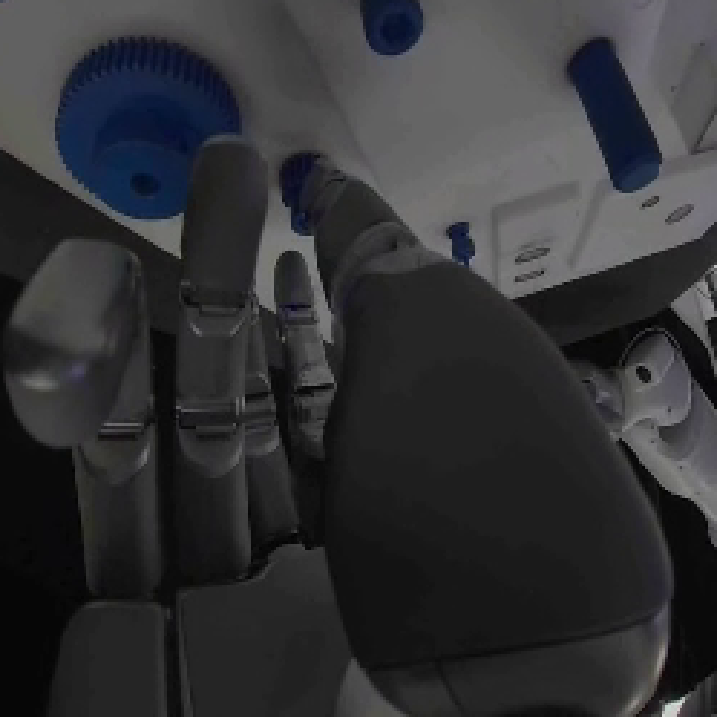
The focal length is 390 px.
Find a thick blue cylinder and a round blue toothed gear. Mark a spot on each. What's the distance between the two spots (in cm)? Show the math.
Thick blue cylinder: pixel (614, 113), depth ≈ 9.3 cm
Round blue toothed gear: pixel (136, 113), depth ≈ 9.4 cm
Gap across the image ≈ 13.7 cm
Depth gap = 9.4 − 9.3 = 0.1 cm
Distance = √(gap across the image² + depth gap²) = √(13.7² + 0.1²) = 13.7 cm
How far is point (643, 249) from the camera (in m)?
0.283
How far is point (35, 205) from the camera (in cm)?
13.0
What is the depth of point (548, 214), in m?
0.204
